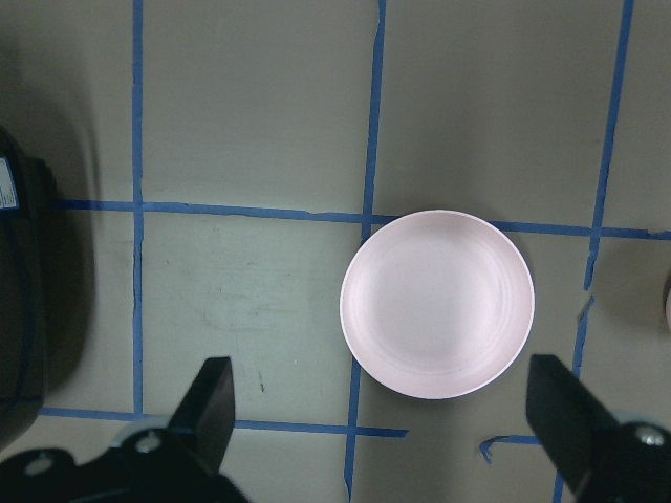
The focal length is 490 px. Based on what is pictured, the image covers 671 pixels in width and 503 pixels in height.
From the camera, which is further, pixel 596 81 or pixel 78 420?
pixel 78 420

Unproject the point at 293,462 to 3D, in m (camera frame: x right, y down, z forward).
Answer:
(-0.058, 0.242, 0.556)

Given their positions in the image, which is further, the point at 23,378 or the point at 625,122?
the point at 625,122

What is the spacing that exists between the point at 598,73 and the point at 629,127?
0.208 feet

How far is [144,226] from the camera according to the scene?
51.5 cm

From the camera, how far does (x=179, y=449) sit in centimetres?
9.7

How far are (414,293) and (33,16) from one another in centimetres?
47.5

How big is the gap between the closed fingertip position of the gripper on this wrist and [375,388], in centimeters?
39.9

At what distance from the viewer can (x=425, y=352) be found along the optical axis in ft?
1.735

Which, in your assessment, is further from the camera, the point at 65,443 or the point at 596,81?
the point at 65,443

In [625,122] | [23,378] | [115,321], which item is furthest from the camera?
[115,321]

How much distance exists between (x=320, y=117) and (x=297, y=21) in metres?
0.095

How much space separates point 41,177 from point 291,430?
0.377 meters

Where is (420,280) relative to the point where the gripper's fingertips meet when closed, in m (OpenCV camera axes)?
(0.070, -0.006, 0.359)

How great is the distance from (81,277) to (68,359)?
3.77 inches

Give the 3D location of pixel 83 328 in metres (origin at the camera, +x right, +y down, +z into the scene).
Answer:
(-0.284, 0.086, 0.533)

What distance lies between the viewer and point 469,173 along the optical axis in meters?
0.505

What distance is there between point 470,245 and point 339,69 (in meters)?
0.223

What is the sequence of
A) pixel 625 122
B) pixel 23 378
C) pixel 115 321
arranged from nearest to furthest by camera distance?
pixel 23 378, pixel 625 122, pixel 115 321

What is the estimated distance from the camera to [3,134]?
0.441 m

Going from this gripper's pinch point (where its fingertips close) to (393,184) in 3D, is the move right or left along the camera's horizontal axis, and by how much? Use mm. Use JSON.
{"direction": "right", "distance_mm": 40}

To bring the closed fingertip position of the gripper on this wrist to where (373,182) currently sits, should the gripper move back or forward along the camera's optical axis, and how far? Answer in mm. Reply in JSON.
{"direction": "forward", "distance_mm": 348}

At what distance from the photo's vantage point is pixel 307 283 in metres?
0.524

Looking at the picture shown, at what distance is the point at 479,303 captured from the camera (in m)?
0.522

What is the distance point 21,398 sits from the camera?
1.520 feet

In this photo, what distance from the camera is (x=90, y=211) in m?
0.513

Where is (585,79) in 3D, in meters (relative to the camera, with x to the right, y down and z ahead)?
(0.242, -0.171, 0.490)
